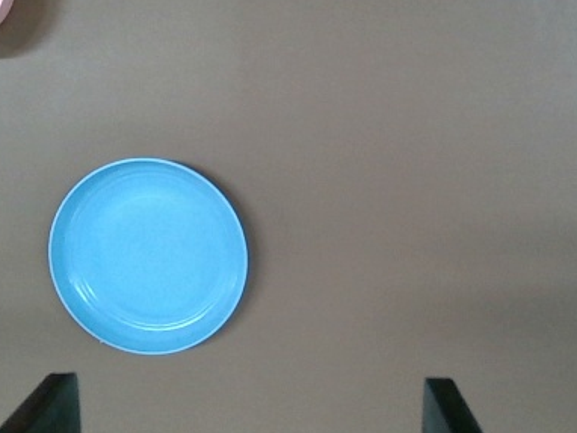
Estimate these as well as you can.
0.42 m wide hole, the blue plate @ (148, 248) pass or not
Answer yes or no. Yes.
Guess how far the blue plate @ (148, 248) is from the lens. The camera is 0.592 m from the blue plate @ (148, 248).
